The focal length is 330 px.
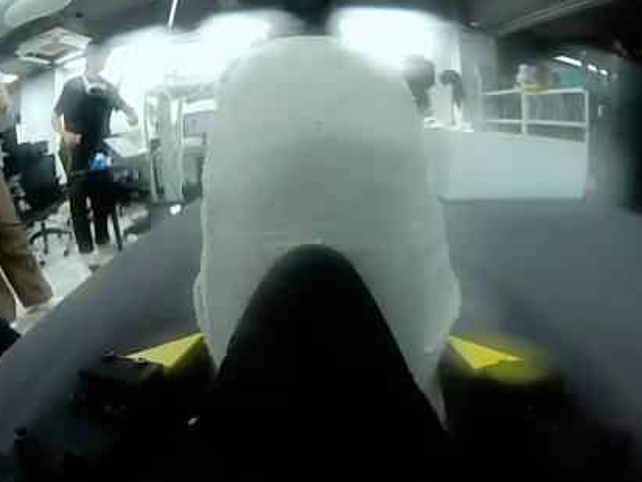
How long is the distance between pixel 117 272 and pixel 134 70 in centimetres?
396.9

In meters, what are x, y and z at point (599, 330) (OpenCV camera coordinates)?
(0.156, 0.053, 0.130)

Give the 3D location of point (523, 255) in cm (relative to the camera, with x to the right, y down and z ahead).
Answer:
(16.9, 1.4, 23.8)

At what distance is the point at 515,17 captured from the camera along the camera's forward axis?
3184 millimetres

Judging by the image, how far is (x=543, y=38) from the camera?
3199 millimetres

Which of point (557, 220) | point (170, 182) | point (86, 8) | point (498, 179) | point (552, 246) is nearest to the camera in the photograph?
point (552, 246)

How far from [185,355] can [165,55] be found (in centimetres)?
415.1

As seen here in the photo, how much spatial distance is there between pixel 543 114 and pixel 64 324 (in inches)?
166.28

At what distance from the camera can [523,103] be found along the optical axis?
3.328 metres

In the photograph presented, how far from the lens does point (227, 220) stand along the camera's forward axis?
0.278ft

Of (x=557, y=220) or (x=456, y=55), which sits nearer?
(x=557, y=220)

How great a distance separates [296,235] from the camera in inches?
3.11

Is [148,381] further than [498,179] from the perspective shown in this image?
No

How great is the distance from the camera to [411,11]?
383.8 cm

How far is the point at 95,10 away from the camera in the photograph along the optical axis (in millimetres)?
2939

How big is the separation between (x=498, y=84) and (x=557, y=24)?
1.529 metres

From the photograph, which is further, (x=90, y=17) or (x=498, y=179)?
(x=90, y=17)

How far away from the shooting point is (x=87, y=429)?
5.1 cm

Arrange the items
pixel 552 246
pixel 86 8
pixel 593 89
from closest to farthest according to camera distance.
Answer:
pixel 552 246, pixel 593 89, pixel 86 8

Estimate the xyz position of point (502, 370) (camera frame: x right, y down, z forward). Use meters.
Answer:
(0.050, 0.037, 0.076)

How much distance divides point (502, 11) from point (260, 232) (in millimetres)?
5181

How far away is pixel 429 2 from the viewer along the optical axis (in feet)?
12.254

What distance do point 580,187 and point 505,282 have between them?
0.422m
